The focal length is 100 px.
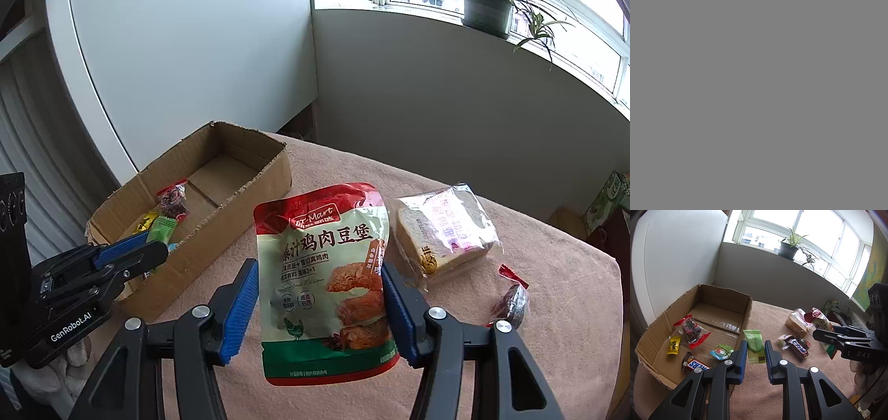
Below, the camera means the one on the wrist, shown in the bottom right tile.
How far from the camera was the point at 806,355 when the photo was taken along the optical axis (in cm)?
23.2

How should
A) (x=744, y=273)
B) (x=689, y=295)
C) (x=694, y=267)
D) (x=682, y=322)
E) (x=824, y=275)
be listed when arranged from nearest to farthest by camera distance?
(x=682, y=322) < (x=689, y=295) < (x=694, y=267) < (x=744, y=273) < (x=824, y=275)

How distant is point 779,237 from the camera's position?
1137 millimetres

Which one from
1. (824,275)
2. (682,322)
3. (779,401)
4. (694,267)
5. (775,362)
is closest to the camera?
(775,362)

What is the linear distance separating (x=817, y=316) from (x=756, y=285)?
67.8 cm

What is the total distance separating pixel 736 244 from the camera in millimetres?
576

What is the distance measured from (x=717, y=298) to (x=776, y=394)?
11.20 inches

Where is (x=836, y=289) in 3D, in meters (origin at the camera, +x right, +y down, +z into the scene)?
(0.849, -0.281, 0.841)

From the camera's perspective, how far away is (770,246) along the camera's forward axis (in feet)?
4.050

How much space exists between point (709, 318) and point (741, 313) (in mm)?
96

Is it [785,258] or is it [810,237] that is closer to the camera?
[785,258]

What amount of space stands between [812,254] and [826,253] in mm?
1252

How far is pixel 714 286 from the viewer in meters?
0.261

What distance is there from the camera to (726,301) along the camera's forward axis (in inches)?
11.17

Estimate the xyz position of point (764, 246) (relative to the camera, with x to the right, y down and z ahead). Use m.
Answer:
(0.087, -0.986, 1.233)

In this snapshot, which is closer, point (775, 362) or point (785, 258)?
point (775, 362)

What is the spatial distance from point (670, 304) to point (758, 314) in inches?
11.67

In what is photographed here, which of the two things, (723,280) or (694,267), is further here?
(723,280)

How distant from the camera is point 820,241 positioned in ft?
3.711

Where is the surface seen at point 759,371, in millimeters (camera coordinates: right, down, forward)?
(3, 111, 180)

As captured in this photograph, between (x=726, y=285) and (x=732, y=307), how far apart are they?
0.545 metres

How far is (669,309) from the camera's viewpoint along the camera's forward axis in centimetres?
14.9

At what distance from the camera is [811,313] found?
161mm
